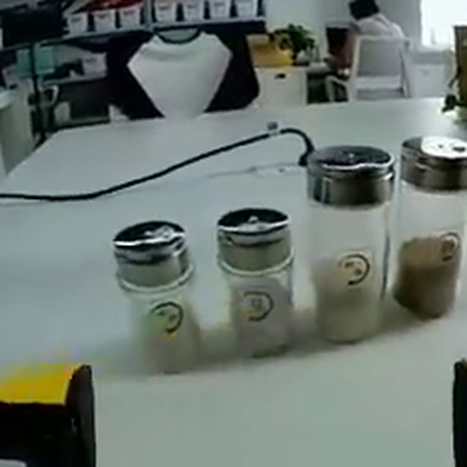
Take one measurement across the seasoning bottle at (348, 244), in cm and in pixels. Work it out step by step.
Actual span ≈ 4.8 cm
Endpoints: (312, 244), (388, 244)
Span in pixels = 388 − 312 = 76 px
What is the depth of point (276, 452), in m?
0.189
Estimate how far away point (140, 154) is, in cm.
78.7
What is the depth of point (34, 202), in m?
0.553
